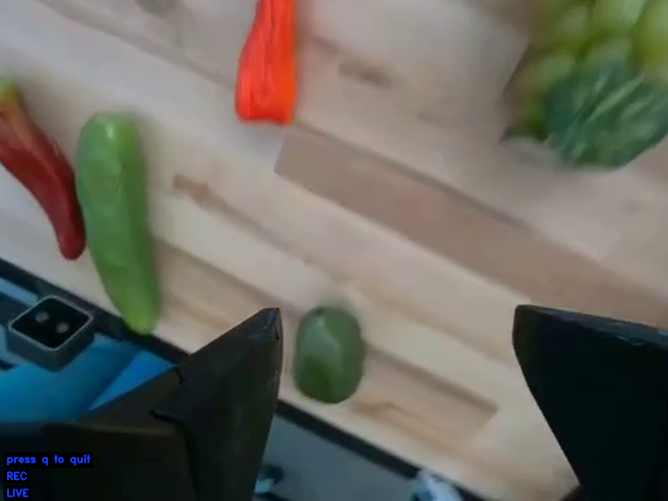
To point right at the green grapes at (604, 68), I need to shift 9 cm right and 6 cm up.
